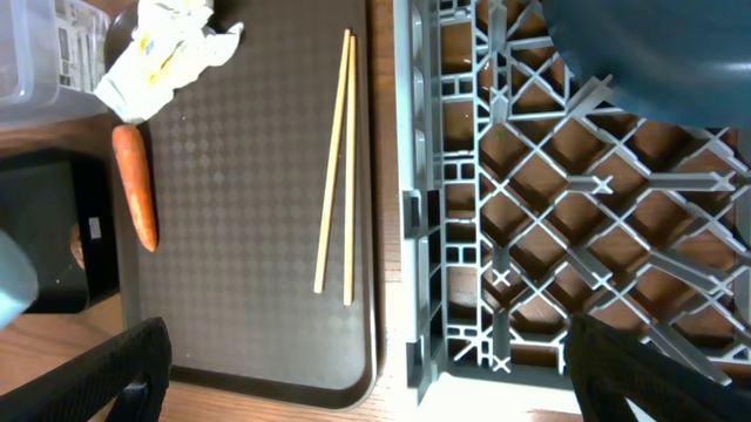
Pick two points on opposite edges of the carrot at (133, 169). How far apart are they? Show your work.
Actual size: about 13.7 cm
Edges: (124, 124), (150, 251)
Apparent size = sqrt((150 - 124)^2 + (251 - 124)^2) = 130 px
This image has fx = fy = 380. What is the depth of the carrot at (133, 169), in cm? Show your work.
Distance from the camera = focal length * actual size / apparent size = 380 * 13.7 / 130 = 40.0 cm
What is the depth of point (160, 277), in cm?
42.3
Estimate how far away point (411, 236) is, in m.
0.235
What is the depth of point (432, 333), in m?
0.309
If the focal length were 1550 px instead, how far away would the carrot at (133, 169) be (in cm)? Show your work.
Distance from the camera = focal length * actual size / apparent size = 1550 * 13.7 / 130 = 163.3 cm
